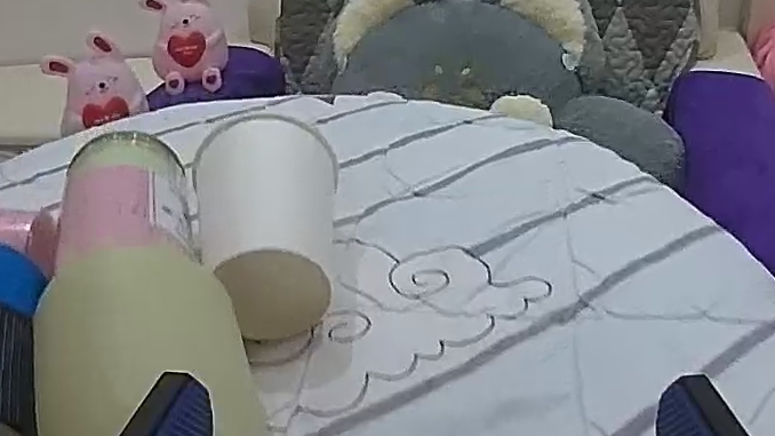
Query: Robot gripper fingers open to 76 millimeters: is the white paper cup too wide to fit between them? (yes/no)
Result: no
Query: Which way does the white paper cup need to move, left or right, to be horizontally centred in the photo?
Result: right
